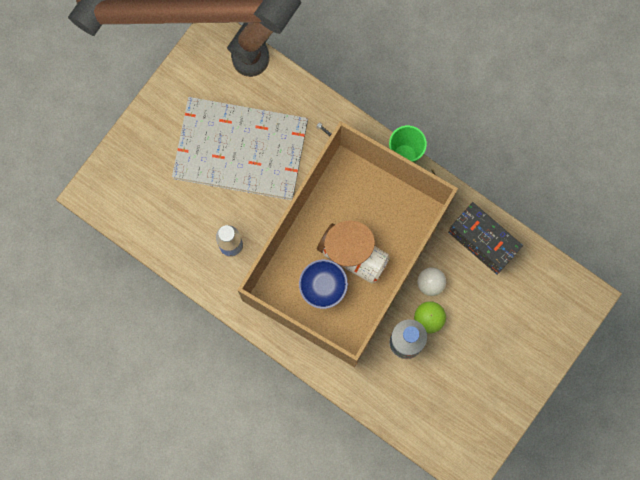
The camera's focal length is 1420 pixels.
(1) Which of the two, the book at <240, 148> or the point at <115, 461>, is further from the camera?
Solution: The point at <115, 461>.
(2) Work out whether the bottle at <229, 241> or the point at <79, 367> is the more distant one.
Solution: The point at <79, 367>.
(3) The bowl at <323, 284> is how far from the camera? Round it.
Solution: 2.8 m.
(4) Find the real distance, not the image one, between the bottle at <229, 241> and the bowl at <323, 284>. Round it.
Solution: 0.2 m.
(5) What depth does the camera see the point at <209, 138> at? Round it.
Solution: 2.9 m.
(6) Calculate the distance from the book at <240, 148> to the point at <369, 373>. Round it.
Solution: 0.5 m.
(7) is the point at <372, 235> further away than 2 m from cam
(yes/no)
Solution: Yes.
